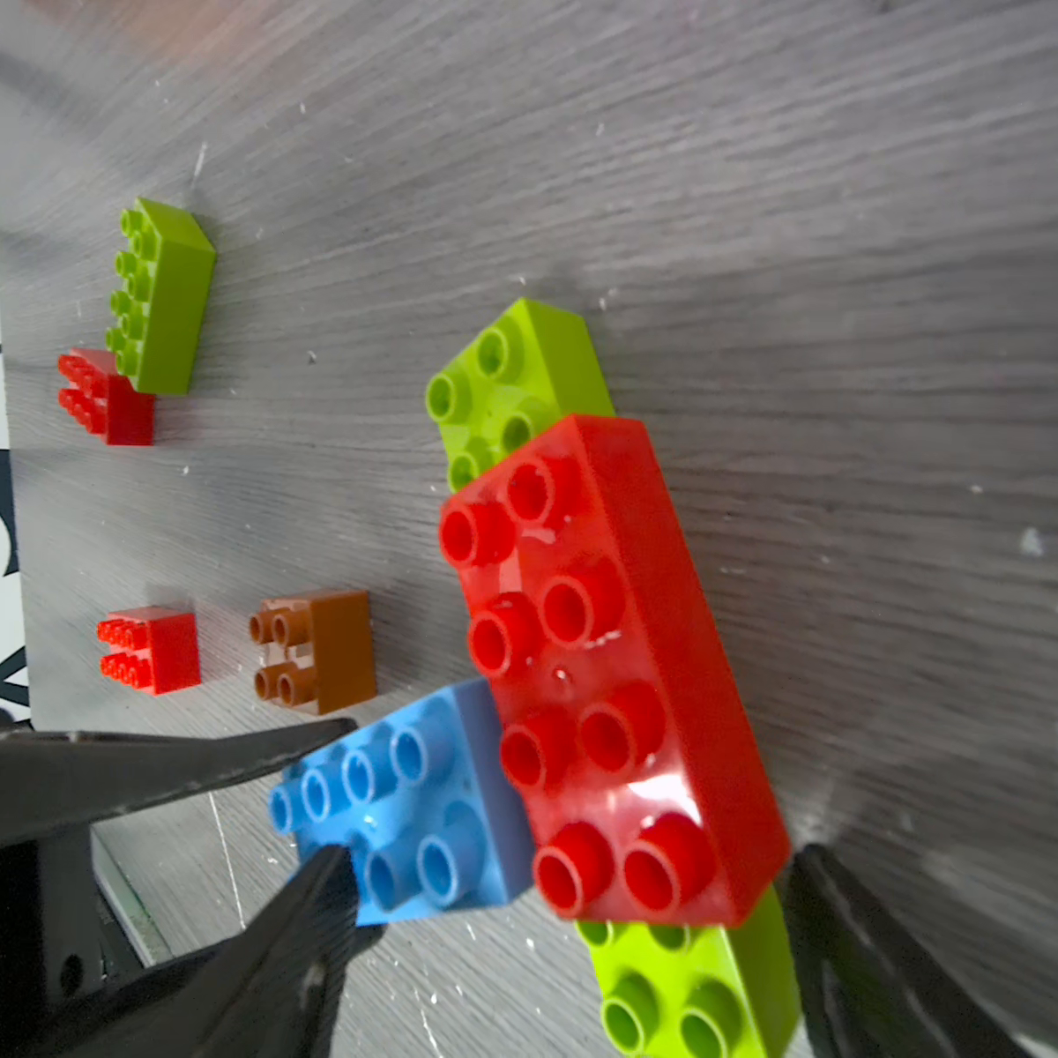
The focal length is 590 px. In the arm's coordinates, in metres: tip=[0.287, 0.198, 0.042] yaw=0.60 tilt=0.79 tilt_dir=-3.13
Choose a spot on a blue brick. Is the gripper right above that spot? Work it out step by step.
Blue brick: at (409, 795)
Going straight down, the gripper lands at: (584, 871)
Error right in the picture ≈ -0.025 m
Error up in the picture ≈ 0.010 m
Picture right, in the arm's axes = (cos(yaw), sin(yaw)) = (cos(0.60), sin(0.60)) = (0.825, 0.565)
Picture up, in the arm's axes = (-sin(yaw), cos(yaw)) = (-0.565, 0.825)
Move = error right * picture right + error up * picture up = -0.025 * (0.825, 0.565) + 0.010 * (-0.565, 0.825) = (-0.026, -0.006) m
New position = tip + move = (0.287, 0.198) + (-0.026, -0.006) = (0.261, 0.192) m
Distance to move = sqrt((-0.026)^2 + (-0.006)^2) = 0.027 m
Lined up (within 0.02 m)? 0.027 >= 0.02, so no
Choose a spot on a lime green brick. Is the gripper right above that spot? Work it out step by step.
Lime green brick: at (520, 380)
Going straight down, the gripper lands at: (584, 871)
Error right in the picture ≈ -0.018 m
Error up in the picture ≈ 0.075 m
Picture right, in the arm's axes = (cos(yaw), sin(yaw)) = (cos(0.60), sin(0.60)) = (0.825, 0.565)
Picture up, in the arm's axes = (-sin(yaw), cos(yaw)) = (-0.565, 0.825)
Move = error right * picture right + error up * picture up = -0.018 * (0.825, 0.565) + 0.075 * (-0.565, 0.825) = (-0.057, 0.052) m
New position = tip + move = (0.287, 0.198) + (-0.057, 0.052) = (0.230, 0.250) m
Distance to move = sqrt((-0.057)^2 + 0.052^2) = 0.077 m
Lined up (within 0.02 m)? 0.077 >= 0.02, so no
